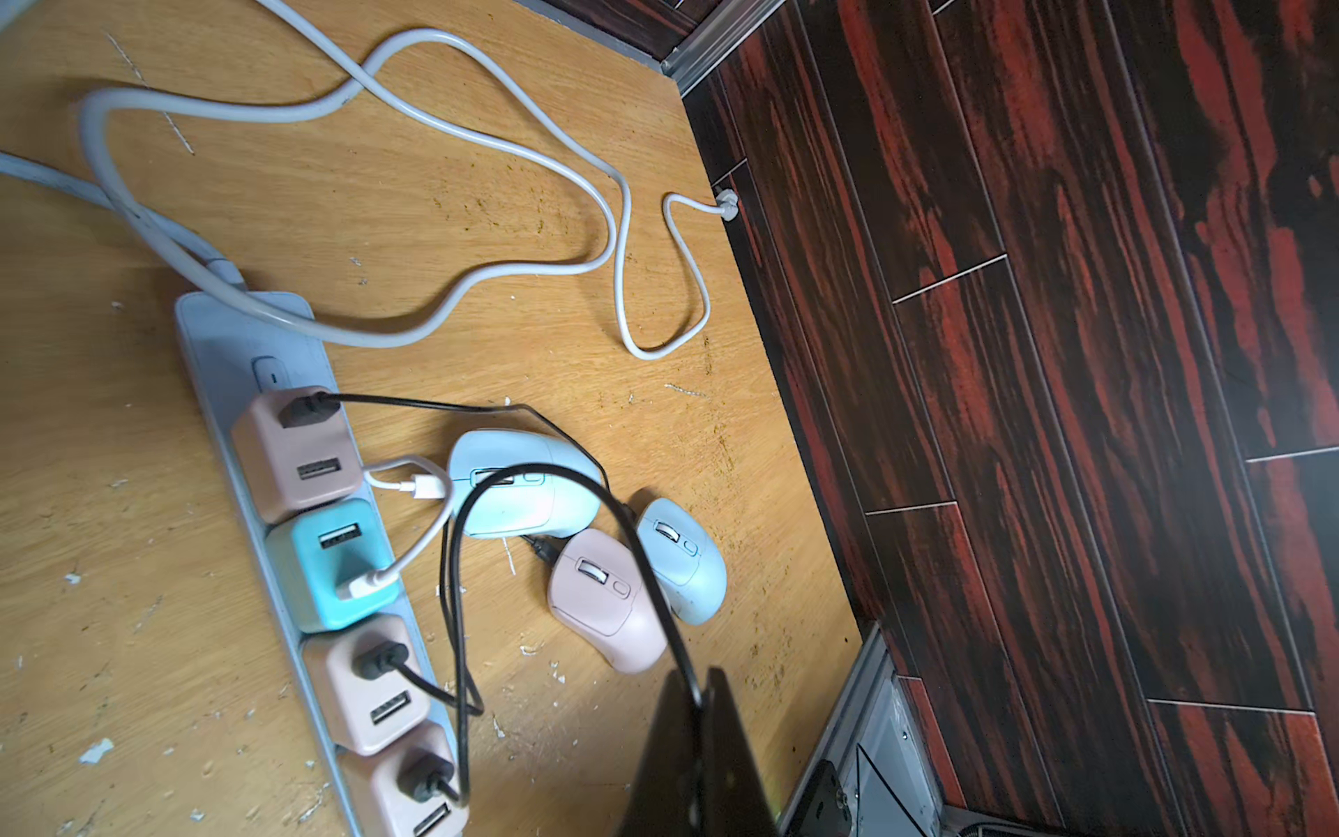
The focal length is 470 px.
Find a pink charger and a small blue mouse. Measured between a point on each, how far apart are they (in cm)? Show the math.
Pink charger: at (381, 785), depth ≈ 16.1 cm
Small blue mouse: at (680, 559), depth ≈ 35.0 cm
Offset in the image plane ≈ 10.3 cm
Depth offset = 35.0 - 16.1 = 18.9 cm
Distance = √(offset in the image plane² + depth offset²) = √(10.3² + 18.9²) = 21.5 cm
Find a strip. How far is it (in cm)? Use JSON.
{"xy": [218, 349], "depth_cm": 18.7}
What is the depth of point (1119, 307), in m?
0.420
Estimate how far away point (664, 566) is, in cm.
34.3
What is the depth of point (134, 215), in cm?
17.3
